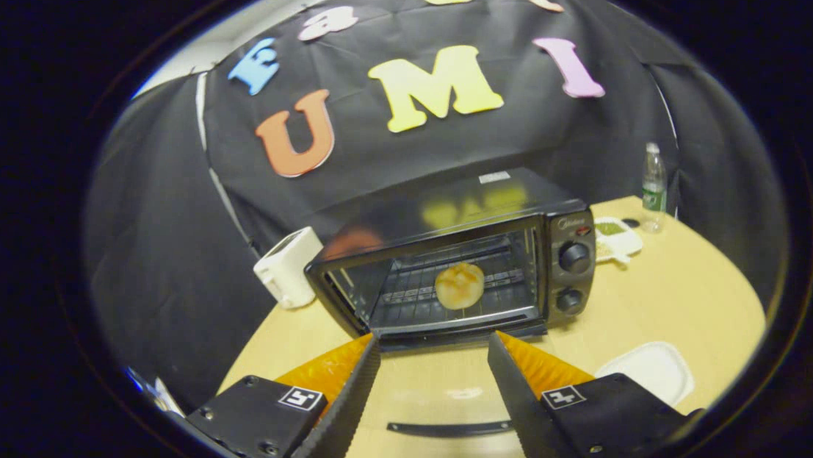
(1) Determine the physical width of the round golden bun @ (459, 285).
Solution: around 7.4 cm
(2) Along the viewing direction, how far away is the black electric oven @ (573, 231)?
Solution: around 20.8 cm
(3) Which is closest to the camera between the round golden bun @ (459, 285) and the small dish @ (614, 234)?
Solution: the round golden bun
